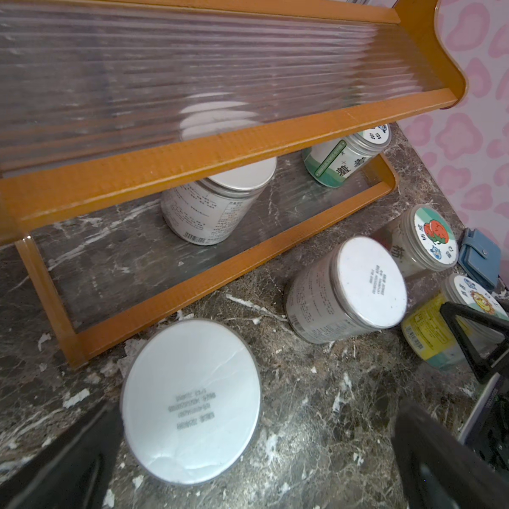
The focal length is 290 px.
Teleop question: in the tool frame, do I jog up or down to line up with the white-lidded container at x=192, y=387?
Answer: down
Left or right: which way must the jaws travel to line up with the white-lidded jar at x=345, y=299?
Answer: right
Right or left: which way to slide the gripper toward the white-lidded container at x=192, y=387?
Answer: left
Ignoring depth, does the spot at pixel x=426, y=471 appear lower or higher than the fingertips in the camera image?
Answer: lower
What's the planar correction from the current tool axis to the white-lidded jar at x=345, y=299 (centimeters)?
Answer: 7.9 cm to the right; 5.8 cm down
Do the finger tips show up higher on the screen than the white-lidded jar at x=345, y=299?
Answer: no
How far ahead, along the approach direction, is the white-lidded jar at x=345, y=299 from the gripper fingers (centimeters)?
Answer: approximately 14.3 cm
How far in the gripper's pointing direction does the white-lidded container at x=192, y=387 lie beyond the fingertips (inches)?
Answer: approximately 2.2 in
